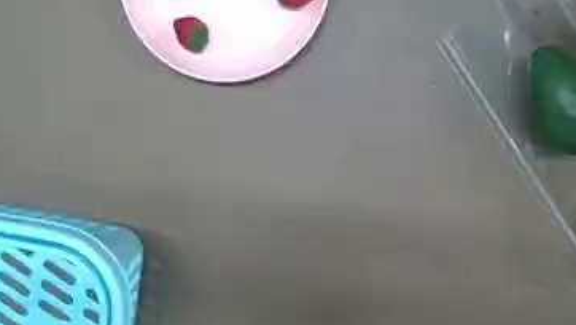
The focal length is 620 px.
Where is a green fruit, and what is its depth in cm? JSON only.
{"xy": [567, 113], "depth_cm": 52.1}
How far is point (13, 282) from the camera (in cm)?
63.8
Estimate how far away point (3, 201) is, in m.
0.631
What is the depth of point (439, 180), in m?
0.616
